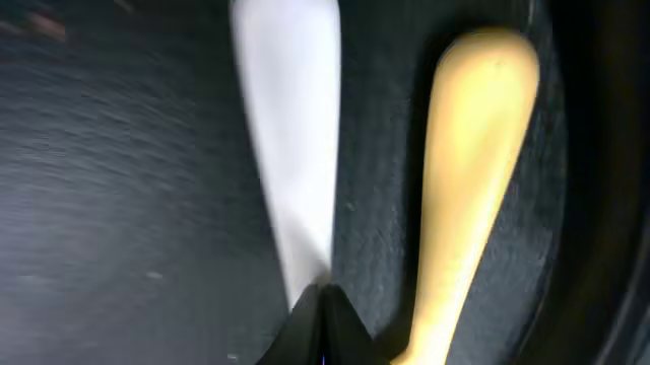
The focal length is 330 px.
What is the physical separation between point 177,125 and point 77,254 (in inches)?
2.14

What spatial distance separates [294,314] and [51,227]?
0.254ft

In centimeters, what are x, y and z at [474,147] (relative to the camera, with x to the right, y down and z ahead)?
(3.7, -0.8, 8.1)

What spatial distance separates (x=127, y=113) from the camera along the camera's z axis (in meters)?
0.083

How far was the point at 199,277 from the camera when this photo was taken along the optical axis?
0.335ft

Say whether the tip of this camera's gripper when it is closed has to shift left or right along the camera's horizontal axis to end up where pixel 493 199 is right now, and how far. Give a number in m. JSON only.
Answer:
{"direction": "right", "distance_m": 0.045}

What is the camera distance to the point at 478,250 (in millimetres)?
92

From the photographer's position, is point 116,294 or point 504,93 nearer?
point 504,93

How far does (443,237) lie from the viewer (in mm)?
91

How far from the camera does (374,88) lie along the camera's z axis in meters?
0.082

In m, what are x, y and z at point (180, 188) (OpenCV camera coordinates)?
(-0.039, 0.002, 0.091)

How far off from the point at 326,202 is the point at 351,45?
0.043 meters

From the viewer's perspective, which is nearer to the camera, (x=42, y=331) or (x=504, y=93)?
(x=504, y=93)

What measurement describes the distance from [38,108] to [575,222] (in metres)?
0.149

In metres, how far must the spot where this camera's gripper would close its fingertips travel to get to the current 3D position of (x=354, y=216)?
0.026

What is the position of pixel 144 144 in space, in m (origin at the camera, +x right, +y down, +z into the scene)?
(-0.046, -0.010, 0.085)

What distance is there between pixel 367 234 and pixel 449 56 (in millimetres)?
53

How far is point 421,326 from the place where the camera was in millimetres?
102

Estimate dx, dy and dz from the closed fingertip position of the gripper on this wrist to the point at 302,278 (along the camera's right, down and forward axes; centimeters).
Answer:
(-0.6, -0.4, 0.9)

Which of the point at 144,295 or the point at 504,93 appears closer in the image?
the point at 504,93

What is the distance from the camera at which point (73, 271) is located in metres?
0.101

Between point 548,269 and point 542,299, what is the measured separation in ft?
0.039

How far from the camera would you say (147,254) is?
0.325 feet

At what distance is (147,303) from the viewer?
10.6 centimetres
